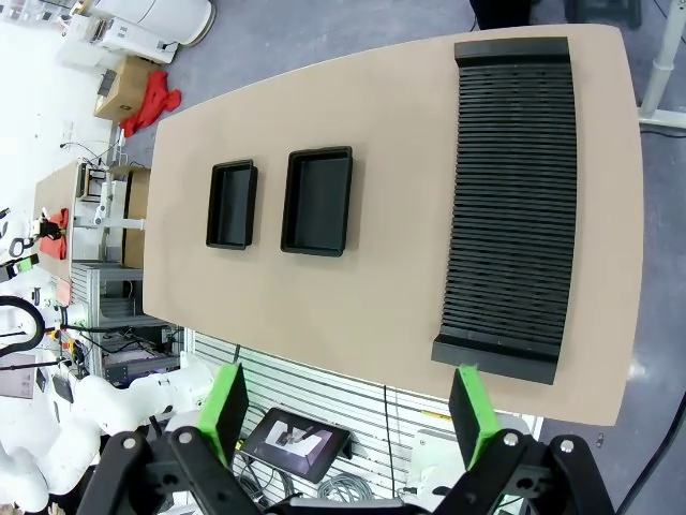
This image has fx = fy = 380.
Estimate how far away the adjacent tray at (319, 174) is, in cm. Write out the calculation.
True span ≈ 19.1 cm
Edges: (312, 254), (321, 150)
Span in the image = √((321 − 312)² + (254 − 150)²) = 104 px
Depth = focal length × true span / span in the image = 380 × 19.1 / 104 = 69.8 cm
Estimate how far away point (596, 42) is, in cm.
42.0
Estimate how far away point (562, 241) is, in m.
0.45
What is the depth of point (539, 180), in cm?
47.0
